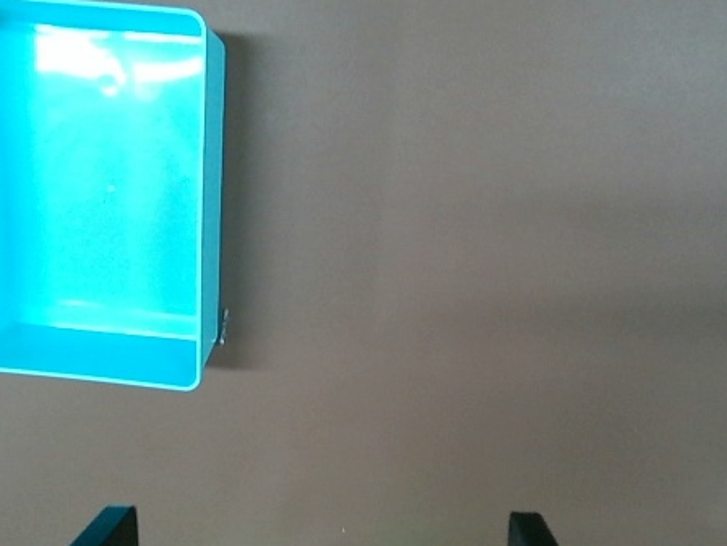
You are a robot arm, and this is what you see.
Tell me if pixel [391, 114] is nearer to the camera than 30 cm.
no
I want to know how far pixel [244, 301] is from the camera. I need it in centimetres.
Somewhere near 65.2 cm.
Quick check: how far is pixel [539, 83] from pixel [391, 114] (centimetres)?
About 14.0 cm.
